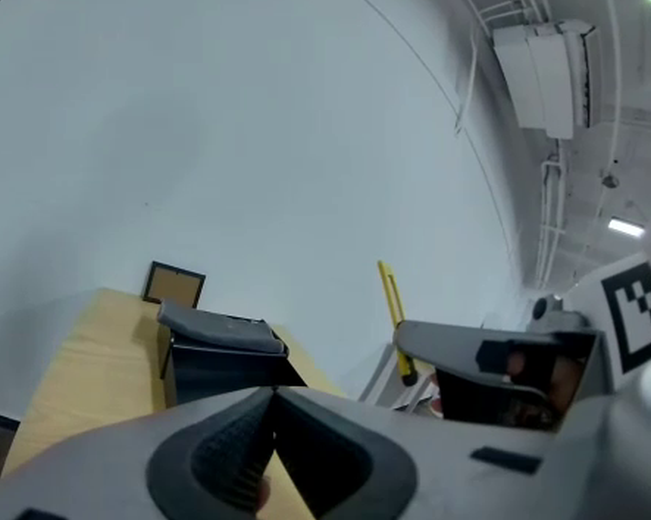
Of point column 341, row 444 and point column 340, row 81, the one sitting further away is point column 340, row 81.
The estimated depth of point column 100, row 118 from the camera is 0.302 m.
In camera coordinates, point column 468, row 293 has a depth of 1.929 m.
From the lens, point column 462, row 156 is about 1.333 m away.
For point column 187, row 90 versus point column 363, row 273, closer to the camera is point column 187, row 90.
The estimated distance from point column 187, row 90 to point column 468, row 293 is 2.330 m.
